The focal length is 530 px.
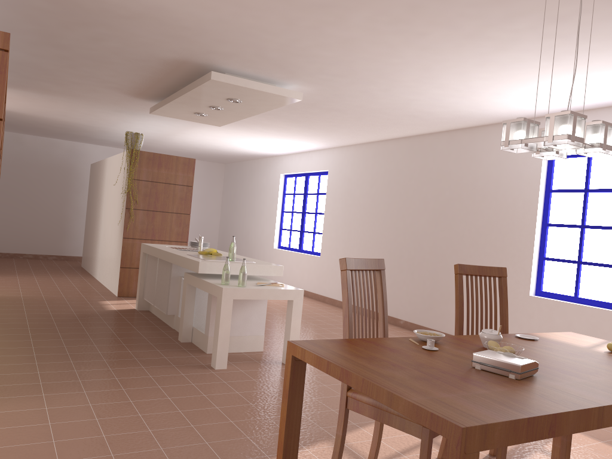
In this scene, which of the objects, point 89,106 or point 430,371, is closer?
point 430,371

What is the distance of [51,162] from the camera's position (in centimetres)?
1090

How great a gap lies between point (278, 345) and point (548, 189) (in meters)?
3.09

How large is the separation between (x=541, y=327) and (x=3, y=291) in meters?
6.35

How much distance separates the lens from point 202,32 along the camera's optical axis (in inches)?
149

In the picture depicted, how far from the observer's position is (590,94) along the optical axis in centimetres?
439

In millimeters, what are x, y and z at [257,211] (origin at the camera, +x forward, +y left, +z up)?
(10979, 1009, 365)

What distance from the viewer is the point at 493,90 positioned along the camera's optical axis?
14.9 ft

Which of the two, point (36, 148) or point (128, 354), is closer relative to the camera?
point (128, 354)

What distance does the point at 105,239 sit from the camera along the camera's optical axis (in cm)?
827

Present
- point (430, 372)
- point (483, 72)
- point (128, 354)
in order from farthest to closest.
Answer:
point (128, 354) → point (483, 72) → point (430, 372)

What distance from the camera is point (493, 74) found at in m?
4.11

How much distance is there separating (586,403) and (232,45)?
11.1 ft

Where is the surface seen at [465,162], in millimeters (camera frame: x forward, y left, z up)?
(6139, -1845, 772)

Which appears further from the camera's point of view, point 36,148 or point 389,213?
point 36,148

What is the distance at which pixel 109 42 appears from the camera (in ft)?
13.9

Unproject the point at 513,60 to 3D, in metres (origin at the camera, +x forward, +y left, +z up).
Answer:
(3.77, -1.48, 1.20)

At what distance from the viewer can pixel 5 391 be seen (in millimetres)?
3270

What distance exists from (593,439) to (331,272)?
206 inches

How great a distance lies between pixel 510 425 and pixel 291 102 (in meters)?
4.16

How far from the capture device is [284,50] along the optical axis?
4.02 meters

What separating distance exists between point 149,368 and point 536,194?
3.97m

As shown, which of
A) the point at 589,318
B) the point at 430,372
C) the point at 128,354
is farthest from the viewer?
the point at 589,318
